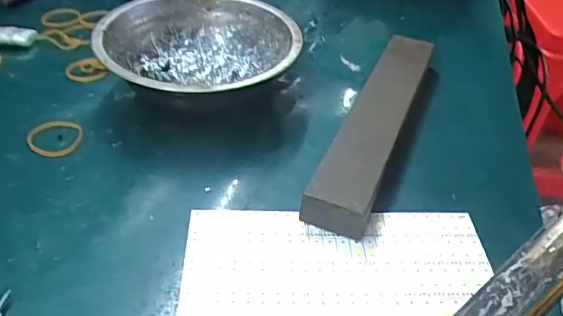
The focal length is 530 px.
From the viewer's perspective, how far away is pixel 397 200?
0.28m

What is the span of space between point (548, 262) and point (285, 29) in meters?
0.24

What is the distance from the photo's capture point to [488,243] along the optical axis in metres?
0.26

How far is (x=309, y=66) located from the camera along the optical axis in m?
0.39

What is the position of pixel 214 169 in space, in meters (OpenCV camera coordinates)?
(-0.037, 0.006, 0.292)

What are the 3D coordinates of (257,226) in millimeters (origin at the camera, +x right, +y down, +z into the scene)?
(-12, 34, 259)

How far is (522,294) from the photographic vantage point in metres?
0.16

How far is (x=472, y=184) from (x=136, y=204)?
0.18m

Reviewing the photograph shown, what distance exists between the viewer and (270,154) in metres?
0.30

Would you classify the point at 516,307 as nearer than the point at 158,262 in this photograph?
Yes

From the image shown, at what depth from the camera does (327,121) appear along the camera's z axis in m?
0.33

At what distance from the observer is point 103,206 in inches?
10.46

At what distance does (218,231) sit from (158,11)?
7.17 inches

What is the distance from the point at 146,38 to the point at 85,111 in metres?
0.07

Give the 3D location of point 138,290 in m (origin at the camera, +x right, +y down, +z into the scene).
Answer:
(-0.062, 0.058, 0.230)

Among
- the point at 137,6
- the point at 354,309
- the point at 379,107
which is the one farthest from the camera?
the point at 137,6

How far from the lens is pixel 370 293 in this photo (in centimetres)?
23.3

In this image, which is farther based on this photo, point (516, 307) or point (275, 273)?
point (275, 273)

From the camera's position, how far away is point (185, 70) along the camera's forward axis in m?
0.33

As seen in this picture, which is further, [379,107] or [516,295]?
[379,107]

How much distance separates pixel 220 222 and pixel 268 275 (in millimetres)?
40

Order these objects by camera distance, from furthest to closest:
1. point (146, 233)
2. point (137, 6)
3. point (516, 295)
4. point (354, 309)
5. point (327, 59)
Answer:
1. point (327, 59)
2. point (137, 6)
3. point (146, 233)
4. point (354, 309)
5. point (516, 295)

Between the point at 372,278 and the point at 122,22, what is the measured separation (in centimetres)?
23.0
